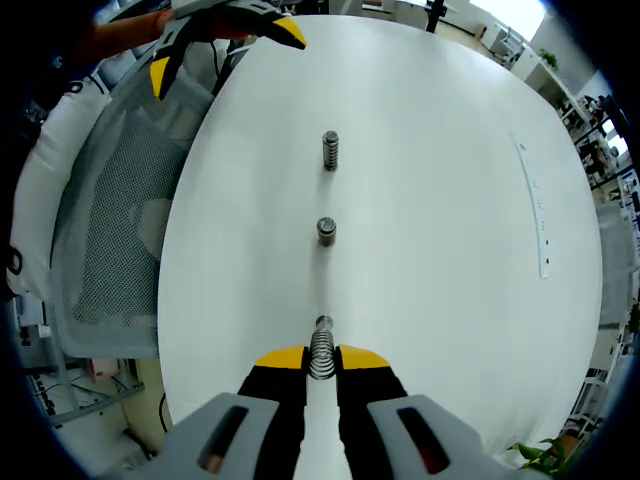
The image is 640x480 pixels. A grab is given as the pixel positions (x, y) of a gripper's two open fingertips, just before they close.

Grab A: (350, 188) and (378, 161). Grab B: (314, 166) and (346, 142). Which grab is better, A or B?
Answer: B

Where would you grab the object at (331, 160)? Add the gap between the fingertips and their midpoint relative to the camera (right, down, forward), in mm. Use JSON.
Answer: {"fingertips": [[319, 163], [340, 143]], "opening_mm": 35, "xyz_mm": [7, -99, 204]}

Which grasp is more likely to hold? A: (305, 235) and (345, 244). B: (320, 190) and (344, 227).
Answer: A

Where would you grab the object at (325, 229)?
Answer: [[306, 235], [346, 234]]

